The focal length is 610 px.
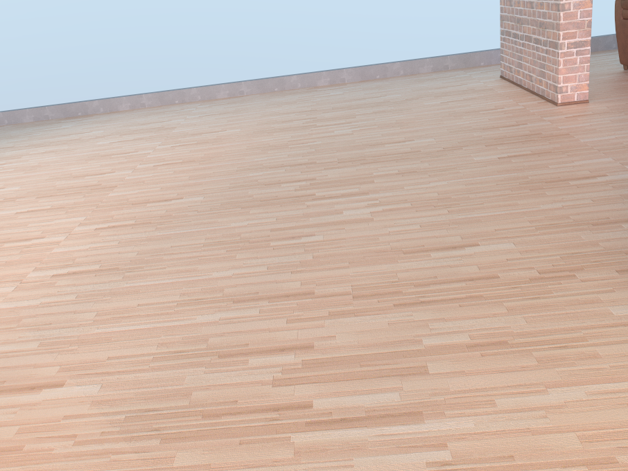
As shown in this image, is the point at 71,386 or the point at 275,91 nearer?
the point at 71,386

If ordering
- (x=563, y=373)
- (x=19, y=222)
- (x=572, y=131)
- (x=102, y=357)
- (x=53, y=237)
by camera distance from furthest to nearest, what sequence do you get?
(x=572, y=131)
(x=19, y=222)
(x=53, y=237)
(x=102, y=357)
(x=563, y=373)

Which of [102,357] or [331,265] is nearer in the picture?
[102,357]

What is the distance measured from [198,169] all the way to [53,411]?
2328mm

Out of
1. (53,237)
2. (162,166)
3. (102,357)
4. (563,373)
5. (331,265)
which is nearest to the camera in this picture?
(563,373)

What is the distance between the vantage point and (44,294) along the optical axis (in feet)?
7.60

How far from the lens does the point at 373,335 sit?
178 cm

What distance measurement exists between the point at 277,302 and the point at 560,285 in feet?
2.93

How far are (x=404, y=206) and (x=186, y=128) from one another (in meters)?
2.85

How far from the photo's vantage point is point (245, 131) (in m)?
4.64

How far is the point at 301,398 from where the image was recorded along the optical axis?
154 centimetres

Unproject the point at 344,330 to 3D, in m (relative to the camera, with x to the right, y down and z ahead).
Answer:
(0.09, 0.28, 1.83)

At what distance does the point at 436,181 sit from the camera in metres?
3.00

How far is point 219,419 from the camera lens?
4.94 ft

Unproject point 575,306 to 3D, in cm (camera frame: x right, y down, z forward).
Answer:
(76, 21, 180)

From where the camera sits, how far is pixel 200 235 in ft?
8.85

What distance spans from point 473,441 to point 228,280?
45.3 inches

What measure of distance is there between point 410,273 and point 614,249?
27.2 inches

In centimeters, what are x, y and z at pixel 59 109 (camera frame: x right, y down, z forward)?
(-268, -133, 643)

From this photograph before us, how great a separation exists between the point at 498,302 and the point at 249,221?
1.28 meters

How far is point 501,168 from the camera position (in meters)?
3.07

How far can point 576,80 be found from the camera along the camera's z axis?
4.11 m

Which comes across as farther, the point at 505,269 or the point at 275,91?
the point at 275,91
